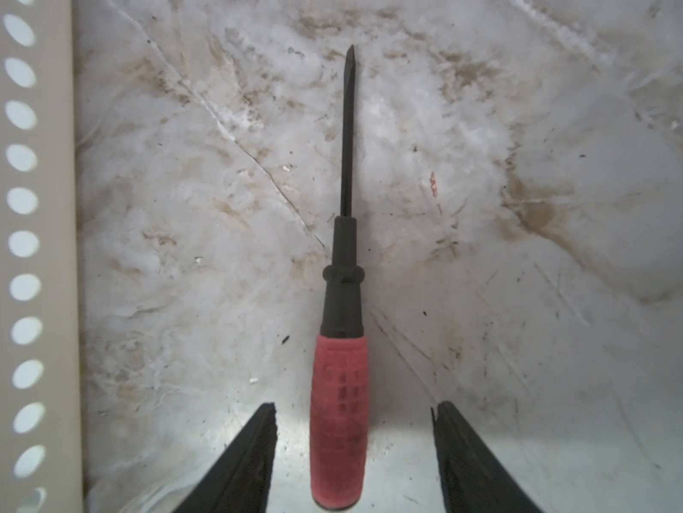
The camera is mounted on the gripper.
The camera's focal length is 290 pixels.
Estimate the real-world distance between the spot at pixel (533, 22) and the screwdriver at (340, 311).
That's roughly 13.1 cm.

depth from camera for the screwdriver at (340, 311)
Looks like 10.3 cm.

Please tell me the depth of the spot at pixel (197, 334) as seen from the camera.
Somewhere near 12.6 cm.

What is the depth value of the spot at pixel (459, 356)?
About 11.2 cm.

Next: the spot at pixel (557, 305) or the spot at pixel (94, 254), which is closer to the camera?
The spot at pixel (557, 305), it seems.

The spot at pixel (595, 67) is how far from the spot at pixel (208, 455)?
~21.5 cm

